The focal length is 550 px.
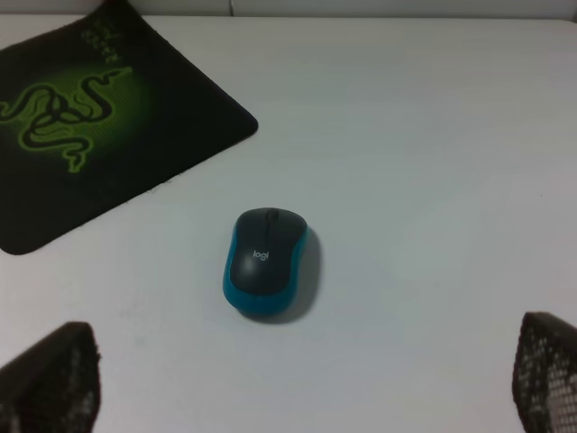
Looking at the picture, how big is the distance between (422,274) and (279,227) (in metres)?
0.12

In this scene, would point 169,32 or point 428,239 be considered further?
point 169,32

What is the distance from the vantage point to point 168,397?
36.7 centimetres

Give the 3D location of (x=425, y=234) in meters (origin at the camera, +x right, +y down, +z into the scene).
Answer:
(0.111, 0.015, 0.452)

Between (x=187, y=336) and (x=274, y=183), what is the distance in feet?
0.52

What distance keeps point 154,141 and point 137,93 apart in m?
0.07

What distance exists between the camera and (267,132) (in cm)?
52.9

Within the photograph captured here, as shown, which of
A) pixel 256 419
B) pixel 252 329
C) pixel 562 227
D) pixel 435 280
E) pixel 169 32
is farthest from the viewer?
pixel 169 32

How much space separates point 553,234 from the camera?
0.45m

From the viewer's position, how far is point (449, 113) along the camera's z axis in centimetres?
54.8

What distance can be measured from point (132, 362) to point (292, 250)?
0.445 feet

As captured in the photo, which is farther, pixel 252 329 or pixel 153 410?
pixel 252 329

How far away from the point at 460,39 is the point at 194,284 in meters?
0.42

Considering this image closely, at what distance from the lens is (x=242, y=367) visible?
1.245ft

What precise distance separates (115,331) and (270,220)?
138mm

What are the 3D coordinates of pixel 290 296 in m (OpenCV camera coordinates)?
(0.000, 0.057, 0.392)

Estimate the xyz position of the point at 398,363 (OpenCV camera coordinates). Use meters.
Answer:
(0.075, 0.101, 0.382)

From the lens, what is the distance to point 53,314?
0.41 m

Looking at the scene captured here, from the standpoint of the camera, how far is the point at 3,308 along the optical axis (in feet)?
1.35

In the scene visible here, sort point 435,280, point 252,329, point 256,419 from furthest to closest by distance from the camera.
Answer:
point 435,280 > point 252,329 > point 256,419

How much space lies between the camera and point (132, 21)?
63.9 centimetres

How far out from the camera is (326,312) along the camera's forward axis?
0.41m

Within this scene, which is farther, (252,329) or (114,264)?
(114,264)
